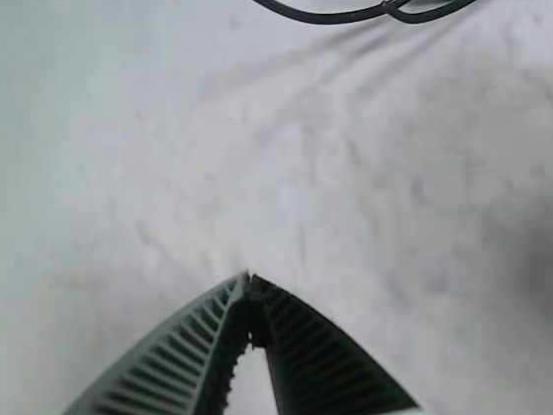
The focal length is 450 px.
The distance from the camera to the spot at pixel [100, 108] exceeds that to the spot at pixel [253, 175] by 0.042 meters.
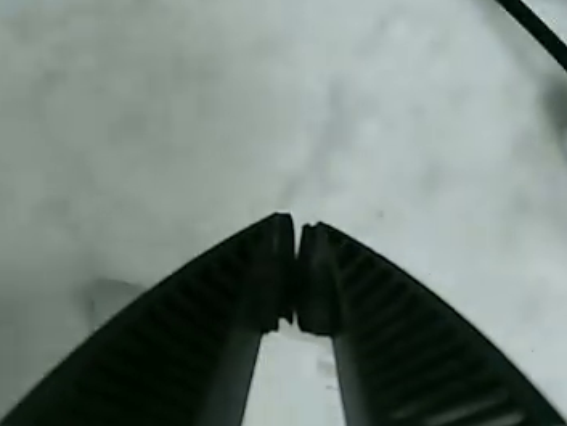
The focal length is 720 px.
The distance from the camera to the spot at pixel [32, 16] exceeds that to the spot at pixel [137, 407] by 0.096 meters.
